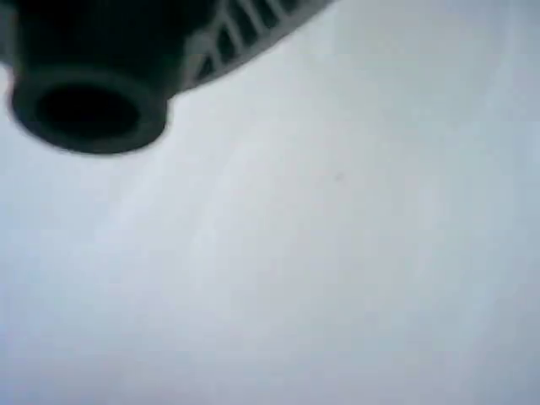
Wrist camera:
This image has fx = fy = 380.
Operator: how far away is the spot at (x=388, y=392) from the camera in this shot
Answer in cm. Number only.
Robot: 26.2
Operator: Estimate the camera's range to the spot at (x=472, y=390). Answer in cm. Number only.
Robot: 26.0
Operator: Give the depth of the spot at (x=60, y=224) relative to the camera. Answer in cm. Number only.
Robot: 22.1
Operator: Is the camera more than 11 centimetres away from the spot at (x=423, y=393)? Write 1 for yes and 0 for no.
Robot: 1
